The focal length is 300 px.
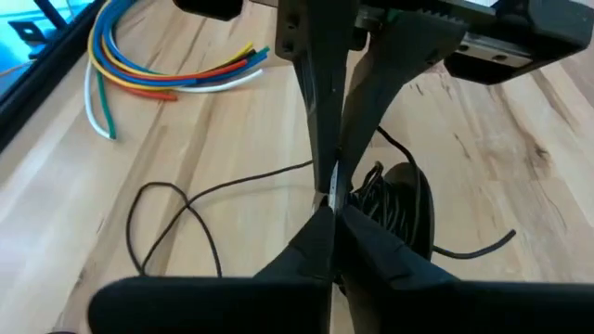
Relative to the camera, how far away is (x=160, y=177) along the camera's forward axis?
0.756 feet

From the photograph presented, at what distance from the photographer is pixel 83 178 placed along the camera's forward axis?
24.0 centimetres

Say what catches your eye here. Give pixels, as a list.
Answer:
- cords (394, 199)

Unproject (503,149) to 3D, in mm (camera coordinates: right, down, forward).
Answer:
(141, -14, 206)

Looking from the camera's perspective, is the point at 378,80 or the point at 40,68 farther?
the point at 40,68

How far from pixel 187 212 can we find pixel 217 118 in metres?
0.093

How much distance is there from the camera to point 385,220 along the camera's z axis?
5.00 inches

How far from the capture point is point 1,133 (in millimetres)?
277

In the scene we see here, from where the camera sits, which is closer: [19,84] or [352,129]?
[352,129]

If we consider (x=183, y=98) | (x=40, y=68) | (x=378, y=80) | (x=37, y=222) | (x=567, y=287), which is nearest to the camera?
(x=567, y=287)

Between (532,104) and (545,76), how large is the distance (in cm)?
3.8

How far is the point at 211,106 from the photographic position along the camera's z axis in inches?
10.78

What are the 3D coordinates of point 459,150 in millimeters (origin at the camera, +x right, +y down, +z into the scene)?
(113, -13, 210)

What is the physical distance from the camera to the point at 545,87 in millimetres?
235

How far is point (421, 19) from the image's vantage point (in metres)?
0.115

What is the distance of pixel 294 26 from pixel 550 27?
103 millimetres

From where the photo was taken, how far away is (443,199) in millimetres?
190

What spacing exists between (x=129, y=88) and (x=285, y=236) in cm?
23.0
